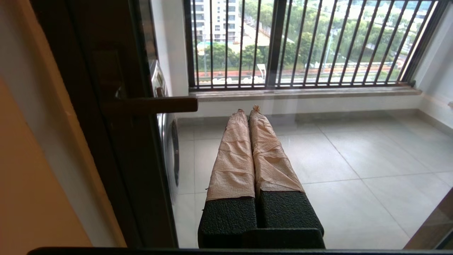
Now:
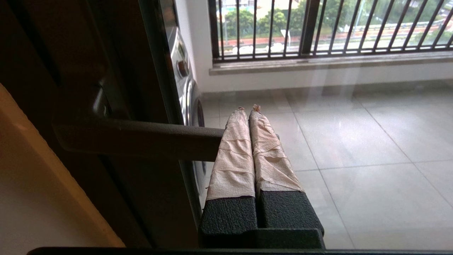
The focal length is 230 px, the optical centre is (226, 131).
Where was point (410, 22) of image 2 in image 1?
[355, 63]
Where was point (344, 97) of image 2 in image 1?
[304, 123]
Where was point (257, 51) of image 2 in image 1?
[228, 82]
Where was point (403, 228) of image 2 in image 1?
[351, 234]
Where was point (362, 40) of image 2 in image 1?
[318, 75]
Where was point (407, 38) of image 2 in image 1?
[354, 75]
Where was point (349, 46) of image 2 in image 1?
[307, 80]
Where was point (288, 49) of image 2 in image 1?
[256, 81]
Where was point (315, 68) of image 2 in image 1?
[279, 98]
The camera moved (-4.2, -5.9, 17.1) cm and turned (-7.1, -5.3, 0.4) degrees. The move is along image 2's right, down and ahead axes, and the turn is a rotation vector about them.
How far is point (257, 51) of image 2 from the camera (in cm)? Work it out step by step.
Same point in image 1: (228, 82)
Lens distortion: small
With the camera's turn undone = (228, 82) rotated by (7.1, 5.3, -0.4) degrees = (249, 51)
Parallax in x = 249 - 257 = -8 px, too small to triangulate
Depth by eye ≈ 195.3 cm
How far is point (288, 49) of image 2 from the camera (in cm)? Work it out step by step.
Same point in image 1: (256, 81)
Lens distortion: small
With the camera's turn undone = (256, 81) rotated by (7.1, 5.3, -0.4) degrees = (279, 49)
Parallax in x = 279 - 288 = -9 px, too small to triangulate
Depth by eye ≈ 196.0 cm
